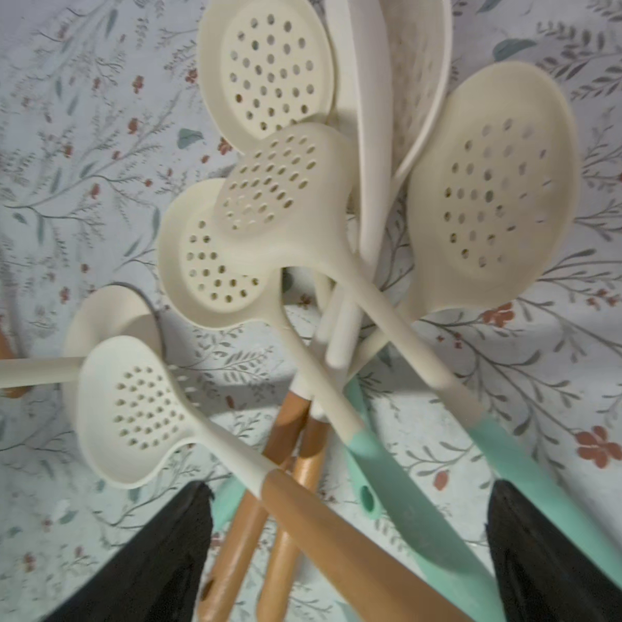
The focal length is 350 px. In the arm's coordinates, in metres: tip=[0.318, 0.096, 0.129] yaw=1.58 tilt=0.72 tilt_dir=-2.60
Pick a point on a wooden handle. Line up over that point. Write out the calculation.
Wooden handle: pixel (226, 577)
Where the gripper would land: (434, 425)
Offset right in the picture ~ -0.106 m
Offset up in the picture ~ -0.076 m
Picture right, in the arm's axes = (cos(yaw), sin(yaw)) = (cos(1.58), sin(1.58)) = (-0.009, 1.000)
Picture up, in the arm's axes = (-sin(yaw), cos(yaw)) = (-1.000, -0.009)
Move = offset right * picture right + offset up * picture up = -0.106 * (-0.009, 1.000) + (-0.076) * (-1.000, -0.009) = (0.077, -0.105) m
New position = tip + move = (0.318, 0.096) + (0.077, -0.105) = (0.395, -0.009) m
Length of the move = sqrt(0.077**2 + (-0.105)**2) = 0.130 m
Lined up to begin with (within 0.02 m)? 0.130 >= 0.02, so no
